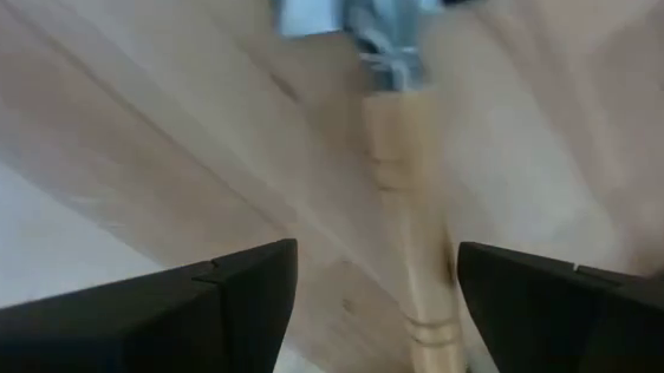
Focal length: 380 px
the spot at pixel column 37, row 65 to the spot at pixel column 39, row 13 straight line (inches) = 0.5
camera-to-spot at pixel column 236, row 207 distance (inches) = 4.4
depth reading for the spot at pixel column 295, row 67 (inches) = 3.7
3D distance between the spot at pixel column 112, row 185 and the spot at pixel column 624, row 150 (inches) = 6.0
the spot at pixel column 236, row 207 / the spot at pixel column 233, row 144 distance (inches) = 0.8
